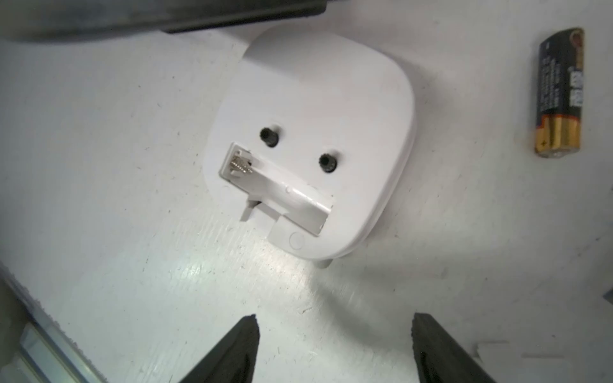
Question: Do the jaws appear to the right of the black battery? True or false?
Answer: False.

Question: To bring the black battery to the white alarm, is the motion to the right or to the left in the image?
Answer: Left.

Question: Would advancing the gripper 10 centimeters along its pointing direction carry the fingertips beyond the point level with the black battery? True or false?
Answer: True.

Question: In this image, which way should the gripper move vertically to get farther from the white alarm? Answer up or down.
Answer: Down.

